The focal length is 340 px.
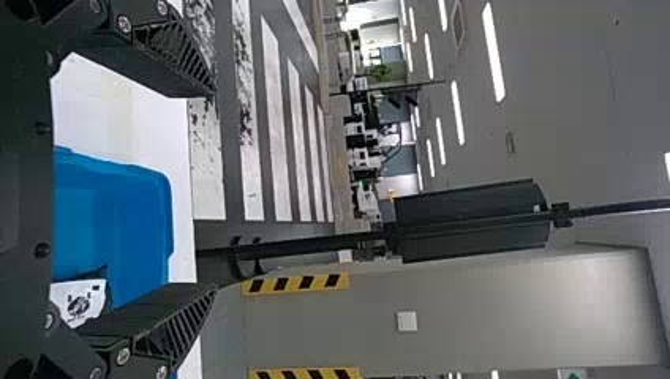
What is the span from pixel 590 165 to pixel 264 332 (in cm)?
276.9

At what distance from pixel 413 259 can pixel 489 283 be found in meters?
0.832

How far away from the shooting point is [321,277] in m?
2.438

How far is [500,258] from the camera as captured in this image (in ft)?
7.789

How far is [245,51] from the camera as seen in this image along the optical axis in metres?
3.155

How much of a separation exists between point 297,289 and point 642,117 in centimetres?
245.5

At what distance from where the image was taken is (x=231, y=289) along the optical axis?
235.0 centimetres

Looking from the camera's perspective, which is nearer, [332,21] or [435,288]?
[435,288]

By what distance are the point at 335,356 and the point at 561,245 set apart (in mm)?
2347

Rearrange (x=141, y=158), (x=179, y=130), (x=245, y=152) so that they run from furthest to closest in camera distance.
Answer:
(x=245, y=152) → (x=179, y=130) → (x=141, y=158)

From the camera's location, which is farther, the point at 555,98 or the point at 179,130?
the point at 555,98

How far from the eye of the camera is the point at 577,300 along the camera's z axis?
2.150 m

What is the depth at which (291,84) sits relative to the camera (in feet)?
15.253

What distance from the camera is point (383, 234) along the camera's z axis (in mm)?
1649

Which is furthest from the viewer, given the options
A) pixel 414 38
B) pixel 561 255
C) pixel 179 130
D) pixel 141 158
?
pixel 414 38

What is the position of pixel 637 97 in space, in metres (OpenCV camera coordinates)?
(1.823, -0.558, 2.087)

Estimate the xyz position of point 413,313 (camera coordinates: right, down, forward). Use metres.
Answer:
(0.491, 0.848, 2.307)

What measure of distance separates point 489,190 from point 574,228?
1.836 meters

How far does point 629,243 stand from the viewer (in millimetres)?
2284

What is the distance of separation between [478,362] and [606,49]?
2287 mm

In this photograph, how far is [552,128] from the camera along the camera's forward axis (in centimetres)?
317.4

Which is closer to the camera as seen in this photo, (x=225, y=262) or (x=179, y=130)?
(x=179, y=130)

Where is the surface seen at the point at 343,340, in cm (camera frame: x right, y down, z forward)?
(2.3, 105.1, 235.5)
